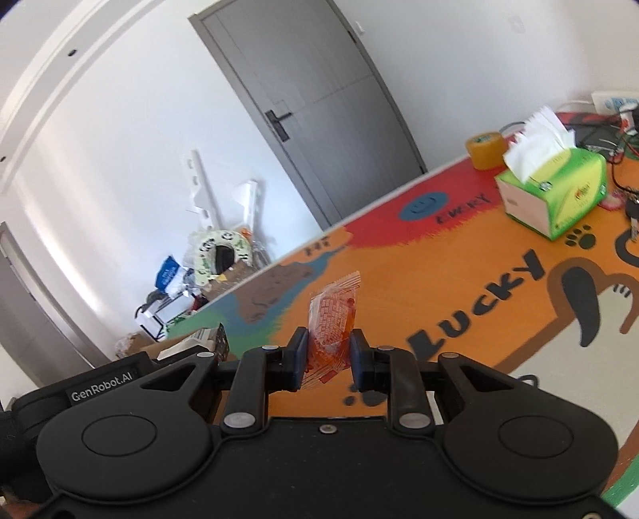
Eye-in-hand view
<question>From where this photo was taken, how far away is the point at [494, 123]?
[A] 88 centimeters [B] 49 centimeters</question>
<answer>[A]</answer>
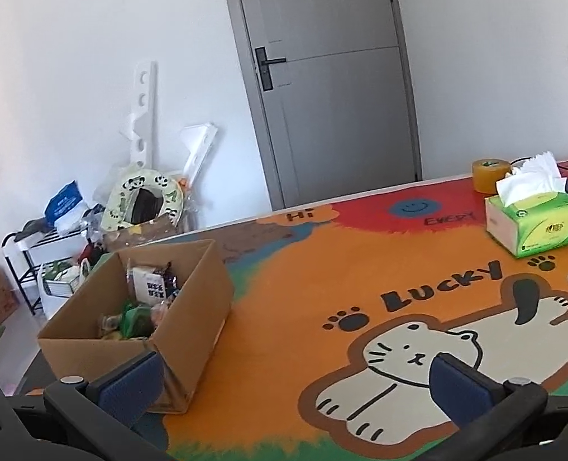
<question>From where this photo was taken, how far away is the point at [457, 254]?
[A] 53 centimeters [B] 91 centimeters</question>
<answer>[A]</answer>
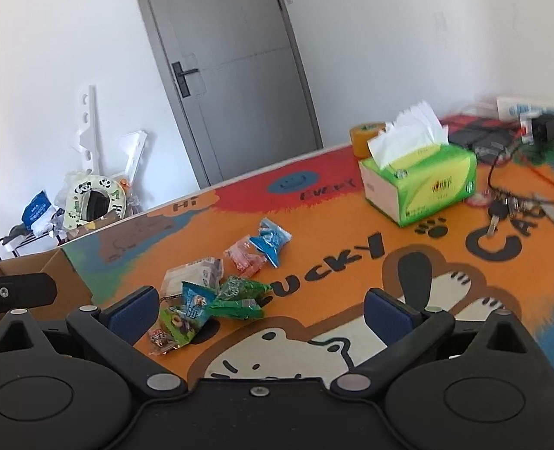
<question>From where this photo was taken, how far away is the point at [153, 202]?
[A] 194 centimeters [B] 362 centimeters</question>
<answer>[A]</answer>
